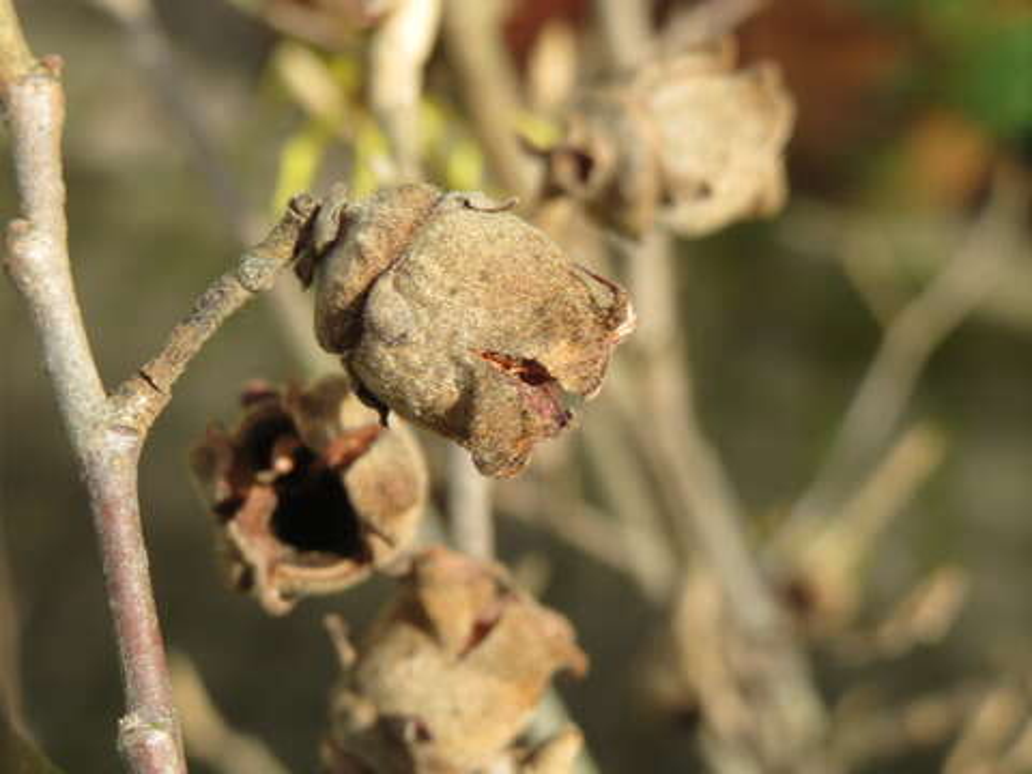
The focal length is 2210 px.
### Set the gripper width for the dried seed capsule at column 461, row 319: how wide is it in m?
It measures about 0.009 m.

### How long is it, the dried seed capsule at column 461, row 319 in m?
About 0.013 m, I think.

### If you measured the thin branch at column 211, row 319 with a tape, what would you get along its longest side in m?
0.012 m, roughly.

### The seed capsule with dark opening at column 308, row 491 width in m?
Best guess: 0.010 m.

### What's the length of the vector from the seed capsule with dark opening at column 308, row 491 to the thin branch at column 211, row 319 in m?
The distance is about 0.018 m.

